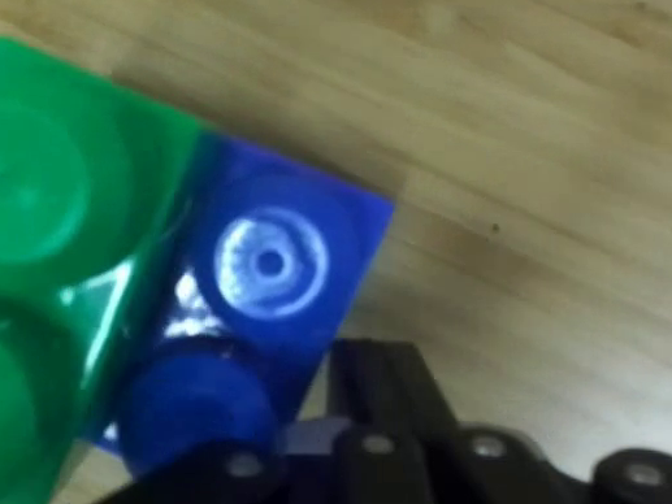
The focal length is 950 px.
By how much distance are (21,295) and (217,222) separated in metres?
0.033

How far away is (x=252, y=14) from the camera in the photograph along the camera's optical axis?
20.1 cm

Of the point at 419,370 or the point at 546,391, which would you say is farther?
the point at 546,391

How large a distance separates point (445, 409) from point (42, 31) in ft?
0.394

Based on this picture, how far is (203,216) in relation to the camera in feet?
0.491

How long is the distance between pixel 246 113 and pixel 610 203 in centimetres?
7.8

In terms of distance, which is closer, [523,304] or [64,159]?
[64,159]

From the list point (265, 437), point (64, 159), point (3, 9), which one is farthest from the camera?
point (3, 9)

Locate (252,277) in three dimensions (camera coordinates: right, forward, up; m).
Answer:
(-0.013, 0.148, -0.004)

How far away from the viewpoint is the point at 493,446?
130 millimetres

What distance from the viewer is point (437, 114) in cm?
20.4

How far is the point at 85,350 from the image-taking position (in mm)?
136

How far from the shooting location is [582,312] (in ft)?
0.688

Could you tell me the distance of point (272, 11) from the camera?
20.1 centimetres

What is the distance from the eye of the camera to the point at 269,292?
148 mm

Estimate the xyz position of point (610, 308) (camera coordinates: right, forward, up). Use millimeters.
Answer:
(57, 210, -12)

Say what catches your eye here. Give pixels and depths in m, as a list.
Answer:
- green block [22,289]: 0.131 m
- blue block [254,308]: 0.149 m

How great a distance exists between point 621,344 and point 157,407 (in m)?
0.109
